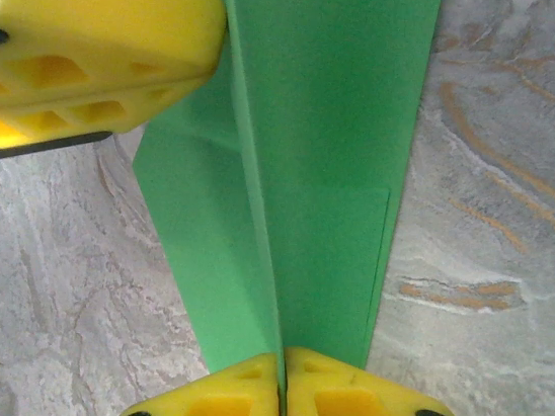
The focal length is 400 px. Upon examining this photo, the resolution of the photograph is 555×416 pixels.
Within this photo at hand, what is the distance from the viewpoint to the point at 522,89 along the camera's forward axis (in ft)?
0.285

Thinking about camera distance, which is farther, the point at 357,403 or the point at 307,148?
the point at 307,148

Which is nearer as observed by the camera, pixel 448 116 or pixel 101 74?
pixel 101 74

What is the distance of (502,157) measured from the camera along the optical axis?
85mm

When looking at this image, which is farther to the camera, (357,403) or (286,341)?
(286,341)

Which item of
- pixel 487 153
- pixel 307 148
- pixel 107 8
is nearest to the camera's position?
pixel 107 8

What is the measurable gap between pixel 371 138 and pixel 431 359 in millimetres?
53

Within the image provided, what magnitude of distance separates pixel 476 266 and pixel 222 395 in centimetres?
5.7

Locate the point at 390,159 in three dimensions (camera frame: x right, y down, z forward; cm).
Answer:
(2.7, -1.2, 9.6)

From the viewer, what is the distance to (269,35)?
124mm

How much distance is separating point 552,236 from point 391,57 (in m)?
0.056

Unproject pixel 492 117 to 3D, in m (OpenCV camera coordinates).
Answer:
(0.048, -0.020, 0.089)

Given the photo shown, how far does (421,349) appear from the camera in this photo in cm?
8.3

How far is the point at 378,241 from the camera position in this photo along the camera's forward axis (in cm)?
9.3

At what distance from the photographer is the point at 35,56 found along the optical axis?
0.062 metres

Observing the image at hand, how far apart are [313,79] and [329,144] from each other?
0.068 feet

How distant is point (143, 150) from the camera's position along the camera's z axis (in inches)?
5.79

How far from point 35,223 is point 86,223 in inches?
1.54

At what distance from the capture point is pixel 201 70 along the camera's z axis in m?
0.077

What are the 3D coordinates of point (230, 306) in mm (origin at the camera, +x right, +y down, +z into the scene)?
(-13, 27, 110)

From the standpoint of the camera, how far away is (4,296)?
178 millimetres

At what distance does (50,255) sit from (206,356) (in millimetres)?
97

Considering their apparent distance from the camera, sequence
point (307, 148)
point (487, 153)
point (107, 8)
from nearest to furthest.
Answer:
point (107, 8)
point (487, 153)
point (307, 148)
